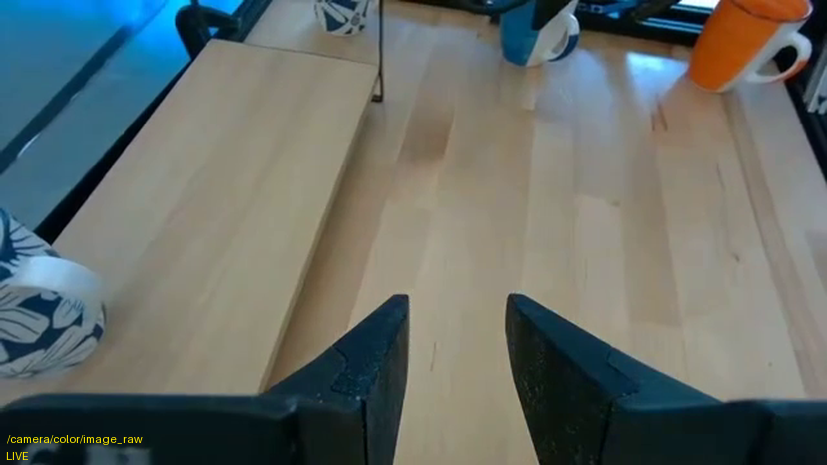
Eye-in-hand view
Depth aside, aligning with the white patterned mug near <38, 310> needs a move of 21.8 cm to the left and 6.0 cm down.
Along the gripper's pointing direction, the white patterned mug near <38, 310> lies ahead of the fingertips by 10.2 cm.
